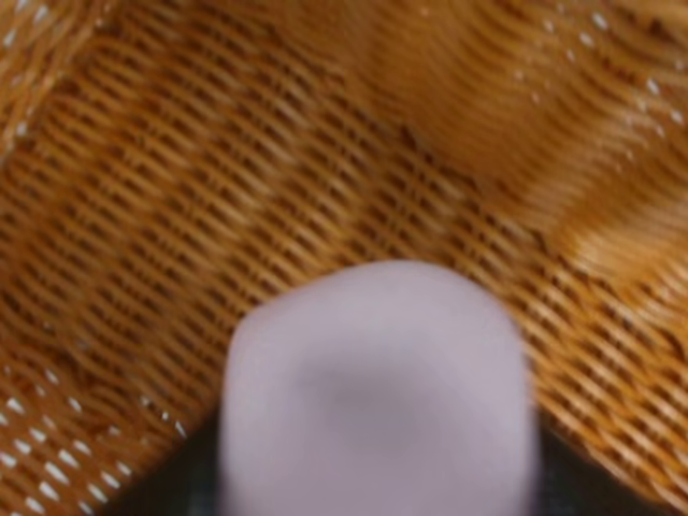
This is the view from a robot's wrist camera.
Q1. Find the depth of the point at (2,227). Give it in centimetres. Answer in JSON.
A1. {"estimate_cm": 19.1}

Q2. Find the depth of the point at (375,239). Give it in centimetres. Answer in JSON.
A2. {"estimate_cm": 18.8}

Q3. Find the depth of the point at (577,401). Give it in centimetres. Answer in JSON.
A3. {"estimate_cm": 19.0}

Q4. Find the depth of the point at (10,256). Give it in centimetres. Answer in JSON.
A4. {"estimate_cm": 19.2}

Q5. Find the depth of the point at (17,248). Give it in centimetres. Answer in JSON.
A5. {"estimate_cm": 19.2}

